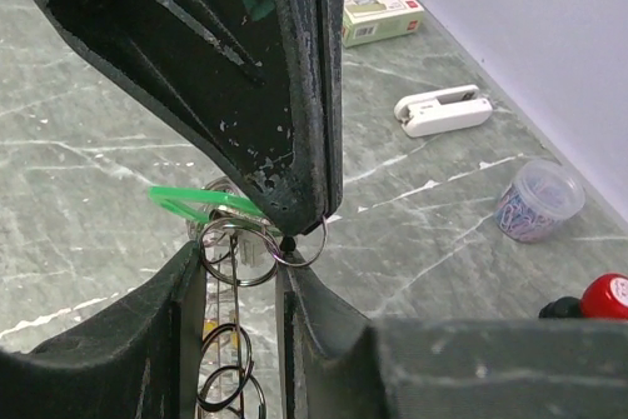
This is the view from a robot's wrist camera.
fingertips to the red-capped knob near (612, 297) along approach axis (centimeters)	8.7
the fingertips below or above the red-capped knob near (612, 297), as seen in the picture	above
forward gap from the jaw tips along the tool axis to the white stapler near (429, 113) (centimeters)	30.4
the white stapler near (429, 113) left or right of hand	right
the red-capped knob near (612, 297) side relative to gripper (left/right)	right
